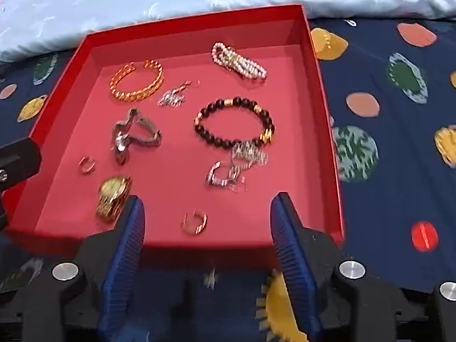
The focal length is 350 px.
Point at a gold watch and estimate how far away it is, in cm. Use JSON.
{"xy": [112, 188], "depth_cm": 25.8}
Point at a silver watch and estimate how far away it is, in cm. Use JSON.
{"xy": [134, 132], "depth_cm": 31.6}
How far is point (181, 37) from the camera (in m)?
0.361
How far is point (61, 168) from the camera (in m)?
0.303
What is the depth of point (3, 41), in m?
0.446
